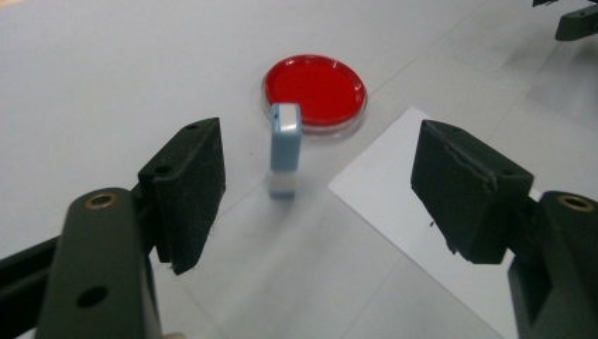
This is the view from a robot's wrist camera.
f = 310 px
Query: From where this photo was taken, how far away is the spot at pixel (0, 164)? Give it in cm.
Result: roughly 18.3 centimeters
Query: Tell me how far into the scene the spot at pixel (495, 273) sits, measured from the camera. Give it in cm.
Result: roughly 17.4 centimeters
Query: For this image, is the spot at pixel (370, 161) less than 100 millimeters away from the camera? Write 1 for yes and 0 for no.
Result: 0
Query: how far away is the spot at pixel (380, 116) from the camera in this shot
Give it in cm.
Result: roughly 23.8 centimeters
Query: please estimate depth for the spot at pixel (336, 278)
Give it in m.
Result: roughly 0.164 meters
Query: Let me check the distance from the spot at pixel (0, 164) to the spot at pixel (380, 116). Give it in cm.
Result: roughly 25.1 centimeters
